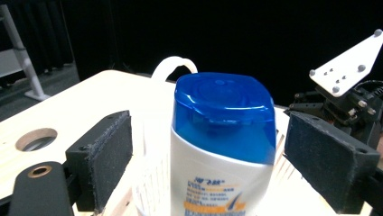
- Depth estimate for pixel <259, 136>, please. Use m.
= 0.097
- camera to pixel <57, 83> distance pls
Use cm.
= 175.5
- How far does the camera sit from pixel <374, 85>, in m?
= 0.210
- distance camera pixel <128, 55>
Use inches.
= 57.4
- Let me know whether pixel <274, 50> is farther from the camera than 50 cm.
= Yes
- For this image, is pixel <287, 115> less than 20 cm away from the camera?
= No
